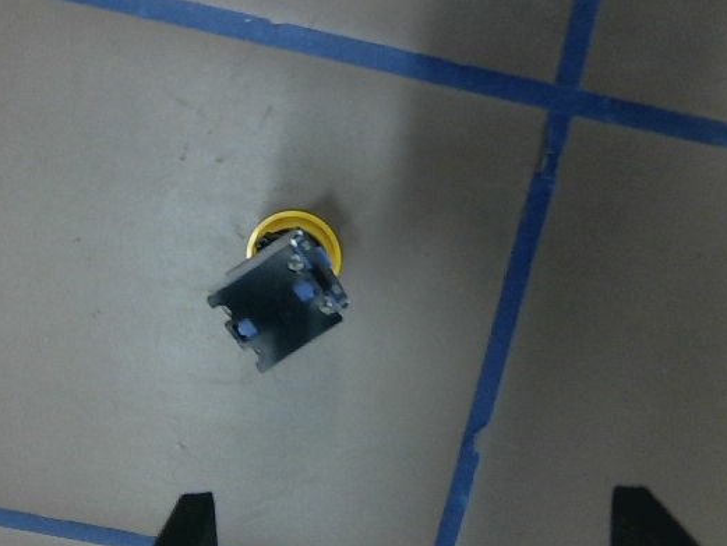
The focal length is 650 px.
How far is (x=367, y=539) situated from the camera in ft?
1.025

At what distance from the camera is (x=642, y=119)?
26.6 cm

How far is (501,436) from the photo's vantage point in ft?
0.987

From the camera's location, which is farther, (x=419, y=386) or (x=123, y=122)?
(x=419, y=386)

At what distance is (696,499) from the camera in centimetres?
31.2

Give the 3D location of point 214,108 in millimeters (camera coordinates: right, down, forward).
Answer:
(-60, -67, 261)

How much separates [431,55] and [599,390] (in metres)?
0.166

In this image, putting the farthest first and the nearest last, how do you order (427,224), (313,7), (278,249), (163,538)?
(427,224)
(313,7)
(278,249)
(163,538)

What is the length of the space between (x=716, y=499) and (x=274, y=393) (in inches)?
8.57

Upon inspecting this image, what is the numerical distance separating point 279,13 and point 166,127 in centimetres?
6.4

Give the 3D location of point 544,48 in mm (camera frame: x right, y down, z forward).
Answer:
(72, -90, 259)

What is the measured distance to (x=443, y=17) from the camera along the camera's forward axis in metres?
0.255

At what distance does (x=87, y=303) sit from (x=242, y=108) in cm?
10.8

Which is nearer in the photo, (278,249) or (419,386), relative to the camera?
(278,249)

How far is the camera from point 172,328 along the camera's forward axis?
0.284 meters

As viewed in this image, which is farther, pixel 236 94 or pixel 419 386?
pixel 419 386

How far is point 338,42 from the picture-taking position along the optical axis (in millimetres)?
256

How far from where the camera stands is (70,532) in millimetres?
307

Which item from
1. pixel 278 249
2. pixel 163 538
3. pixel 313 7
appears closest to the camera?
pixel 163 538

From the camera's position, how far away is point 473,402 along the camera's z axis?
0.297 meters

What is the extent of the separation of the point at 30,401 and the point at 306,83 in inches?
7.38

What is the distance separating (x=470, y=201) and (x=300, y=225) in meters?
0.072

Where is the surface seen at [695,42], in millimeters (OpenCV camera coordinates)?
(133, -92, 260)
